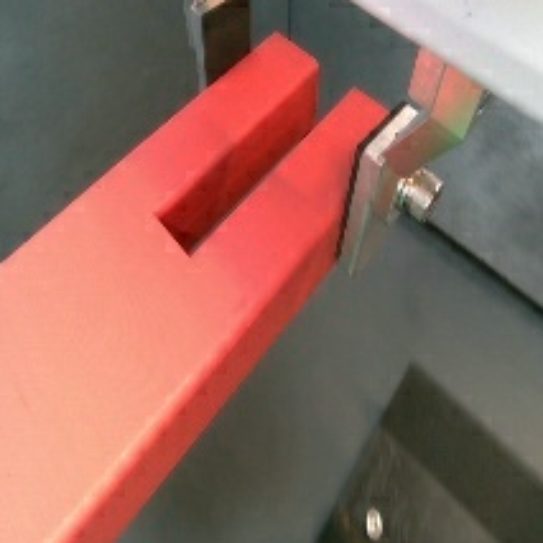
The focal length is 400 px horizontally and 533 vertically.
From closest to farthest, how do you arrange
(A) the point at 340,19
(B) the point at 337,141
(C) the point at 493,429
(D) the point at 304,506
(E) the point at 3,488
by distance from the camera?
(E) the point at 3,488, (B) the point at 337,141, (D) the point at 304,506, (C) the point at 493,429, (A) the point at 340,19

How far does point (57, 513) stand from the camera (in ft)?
0.276

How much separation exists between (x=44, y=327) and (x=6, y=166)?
0.221 meters

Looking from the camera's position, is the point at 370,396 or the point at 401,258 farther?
the point at 401,258

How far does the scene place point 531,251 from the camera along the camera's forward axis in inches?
12.86

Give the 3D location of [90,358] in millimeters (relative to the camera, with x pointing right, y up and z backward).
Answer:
(-46, -16, -99)

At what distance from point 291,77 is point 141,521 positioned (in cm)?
22.1

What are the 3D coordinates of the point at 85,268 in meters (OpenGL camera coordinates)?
(-0.052, 0.001, -0.110)

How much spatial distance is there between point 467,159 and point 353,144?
25.7cm

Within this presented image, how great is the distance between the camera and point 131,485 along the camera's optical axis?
0.311 feet

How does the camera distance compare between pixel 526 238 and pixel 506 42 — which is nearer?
pixel 506 42

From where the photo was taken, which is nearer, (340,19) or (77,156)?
(77,156)

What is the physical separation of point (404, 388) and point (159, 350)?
0.209 m

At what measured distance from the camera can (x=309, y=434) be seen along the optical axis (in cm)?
28.1

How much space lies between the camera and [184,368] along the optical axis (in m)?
0.100

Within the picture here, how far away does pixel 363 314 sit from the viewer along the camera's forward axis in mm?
325

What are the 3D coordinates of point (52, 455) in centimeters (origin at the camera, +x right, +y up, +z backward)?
(-5.0, -3.1, -8.9)

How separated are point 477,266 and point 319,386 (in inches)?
6.63

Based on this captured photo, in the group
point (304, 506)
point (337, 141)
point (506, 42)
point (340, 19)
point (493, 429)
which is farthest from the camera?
point (340, 19)

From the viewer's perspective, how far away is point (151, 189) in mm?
124

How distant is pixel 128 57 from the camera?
316mm

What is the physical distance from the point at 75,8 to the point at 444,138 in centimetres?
29.7

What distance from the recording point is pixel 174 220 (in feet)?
0.419
